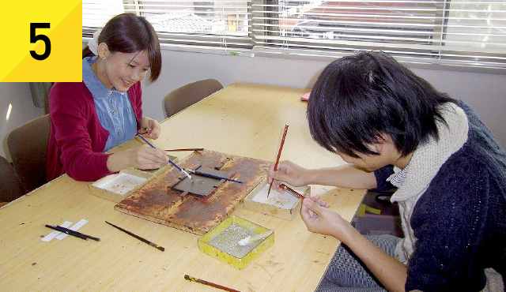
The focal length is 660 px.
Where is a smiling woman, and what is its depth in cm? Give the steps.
Location: (105, 105)
Endpoints: (78, 179), (138, 16)
Span in pixels = sqrt((138 - 78)^2 + (179 - 16)^2) = 174 px
Actual span ≈ 56.1 cm
Distance = focal length * actual span / span in pixels = 660 * 56.1 / 174 = 212.8 cm
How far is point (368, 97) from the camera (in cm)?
150.9
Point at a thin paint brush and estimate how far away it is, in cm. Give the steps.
Location: (278, 155)
Endpoints: (267, 196), (287, 125)
Span in pixels = sqrt((287 - 267)^2 + (196 - 125)^2) = 74 px
Actual span ≈ 21.8 cm
Distance = focal length * actual span / span in pixels = 660 * 21.8 / 74 = 194.4 cm
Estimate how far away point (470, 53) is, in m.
2.621
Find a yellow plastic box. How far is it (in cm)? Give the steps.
Location: (230, 241)
Endpoints: (198, 243), (273, 240)
Span in pixels = sqrt((273 - 198)^2 + (243 - 240)^2) = 75 px
Actual span ≈ 19.7 cm
Distance = focal length * actual span / span in pixels = 660 * 19.7 / 75 = 173.4 cm
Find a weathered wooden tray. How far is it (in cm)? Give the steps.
Location: (190, 205)
Endpoints: (115, 208), (266, 170)
Span in pixels = sqrt((266 - 115)^2 + (208 - 170)^2) = 156 px
Actual span ≈ 44.4 cm
Distance = focal length * actual span / span in pixels = 660 * 44.4 / 156 = 187.8 cm
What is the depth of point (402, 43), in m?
2.736
